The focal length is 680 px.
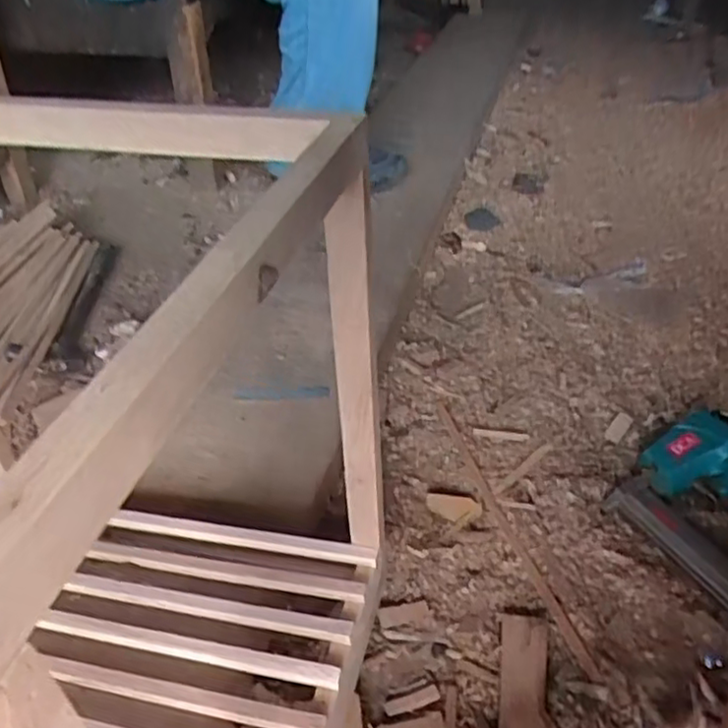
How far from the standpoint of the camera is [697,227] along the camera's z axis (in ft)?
3.952

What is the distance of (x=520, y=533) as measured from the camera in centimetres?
68.9

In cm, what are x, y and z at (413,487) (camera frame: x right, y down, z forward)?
(5.5, 13.6, 74.6)

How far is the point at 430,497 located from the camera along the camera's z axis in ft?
2.357

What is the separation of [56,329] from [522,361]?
63.1cm

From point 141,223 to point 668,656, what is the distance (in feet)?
3.904

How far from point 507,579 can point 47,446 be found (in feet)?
1.865

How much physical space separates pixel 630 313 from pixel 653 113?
88.0 centimetres

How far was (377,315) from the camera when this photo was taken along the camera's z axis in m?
0.935

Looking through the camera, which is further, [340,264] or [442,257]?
[442,257]

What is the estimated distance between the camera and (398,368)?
89.0cm

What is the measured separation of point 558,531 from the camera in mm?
687

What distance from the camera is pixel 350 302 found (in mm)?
408

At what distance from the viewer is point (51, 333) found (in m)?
0.903

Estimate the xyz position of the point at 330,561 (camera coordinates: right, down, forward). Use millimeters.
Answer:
(-28, 162, 554)

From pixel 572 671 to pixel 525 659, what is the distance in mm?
42

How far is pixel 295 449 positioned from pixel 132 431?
554 millimetres

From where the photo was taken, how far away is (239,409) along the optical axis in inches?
30.48

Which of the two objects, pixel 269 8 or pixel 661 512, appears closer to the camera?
pixel 661 512

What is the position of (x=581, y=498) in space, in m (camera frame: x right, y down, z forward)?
(0.232, 0.143, 0.721)

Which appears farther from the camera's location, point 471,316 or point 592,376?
point 471,316

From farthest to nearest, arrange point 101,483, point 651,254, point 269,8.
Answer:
point 269,8 > point 651,254 > point 101,483

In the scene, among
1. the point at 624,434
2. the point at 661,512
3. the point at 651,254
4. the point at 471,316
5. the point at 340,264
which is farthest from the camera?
the point at 651,254
